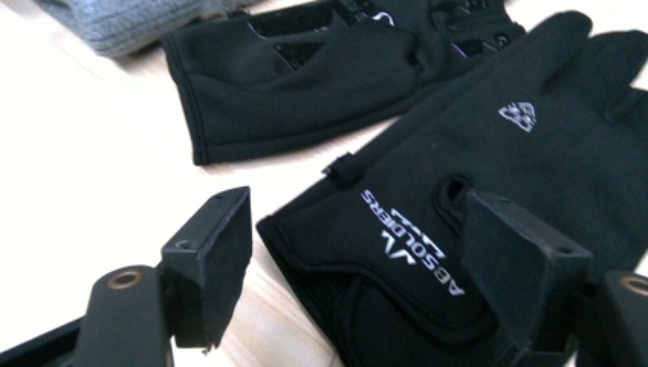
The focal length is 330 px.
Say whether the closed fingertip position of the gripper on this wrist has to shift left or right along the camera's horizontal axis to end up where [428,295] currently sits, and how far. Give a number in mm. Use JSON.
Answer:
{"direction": "right", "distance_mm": 25}

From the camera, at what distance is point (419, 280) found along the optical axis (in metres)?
0.110

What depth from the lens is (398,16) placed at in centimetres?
18.3

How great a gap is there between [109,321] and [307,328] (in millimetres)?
77

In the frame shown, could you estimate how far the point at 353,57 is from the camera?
0.536ft

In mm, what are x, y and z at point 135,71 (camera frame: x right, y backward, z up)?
(-104, -182, 62)

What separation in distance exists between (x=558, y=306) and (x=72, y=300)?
0.494ft

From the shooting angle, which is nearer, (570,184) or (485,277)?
(485,277)

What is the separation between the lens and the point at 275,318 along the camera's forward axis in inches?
4.63

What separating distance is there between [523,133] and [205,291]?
135 mm

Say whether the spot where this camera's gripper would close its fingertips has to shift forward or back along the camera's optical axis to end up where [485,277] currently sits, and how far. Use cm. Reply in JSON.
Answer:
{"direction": "back", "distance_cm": 3.0}

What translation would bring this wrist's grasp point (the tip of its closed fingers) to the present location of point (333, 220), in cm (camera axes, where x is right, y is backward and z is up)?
(-0.5, -1.2, -0.8)

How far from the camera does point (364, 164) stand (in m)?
0.137

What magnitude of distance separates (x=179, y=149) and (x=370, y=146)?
0.290 feet

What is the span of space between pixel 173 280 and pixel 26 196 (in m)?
0.129

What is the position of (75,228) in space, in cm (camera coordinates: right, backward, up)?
(-10.2, -13.6, -1.9)

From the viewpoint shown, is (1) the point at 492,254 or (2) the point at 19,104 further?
(2) the point at 19,104

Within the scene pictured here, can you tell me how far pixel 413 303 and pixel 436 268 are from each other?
1.4 cm

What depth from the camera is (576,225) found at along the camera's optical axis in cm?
11.8

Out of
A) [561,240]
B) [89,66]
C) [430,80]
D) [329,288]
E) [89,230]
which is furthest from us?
[89,66]

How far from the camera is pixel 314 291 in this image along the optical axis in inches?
4.57

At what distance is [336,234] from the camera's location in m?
0.122

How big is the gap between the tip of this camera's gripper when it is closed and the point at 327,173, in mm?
30

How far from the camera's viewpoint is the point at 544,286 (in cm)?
6.1

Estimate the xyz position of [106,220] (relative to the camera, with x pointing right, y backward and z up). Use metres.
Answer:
(-0.091, -0.138, -0.016)

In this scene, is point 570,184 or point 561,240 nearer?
point 561,240

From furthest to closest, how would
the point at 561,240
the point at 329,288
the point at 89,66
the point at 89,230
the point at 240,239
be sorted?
the point at 89,66 > the point at 89,230 > the point at 329,288 > the point at 240,239 > the point at 561,240
